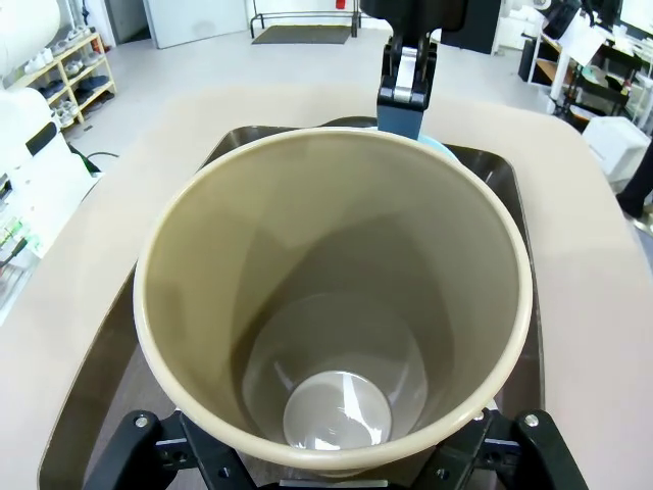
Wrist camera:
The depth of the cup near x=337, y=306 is 153 mm.
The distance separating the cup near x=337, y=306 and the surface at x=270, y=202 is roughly 56 mm.
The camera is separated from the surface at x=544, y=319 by 240 mm.
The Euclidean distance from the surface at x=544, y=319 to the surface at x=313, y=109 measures 351 mm.
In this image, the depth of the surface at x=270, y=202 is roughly 118 mm.
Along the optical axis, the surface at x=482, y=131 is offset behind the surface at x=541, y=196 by 76 mm.
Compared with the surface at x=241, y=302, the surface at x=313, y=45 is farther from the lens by 2836 mm.
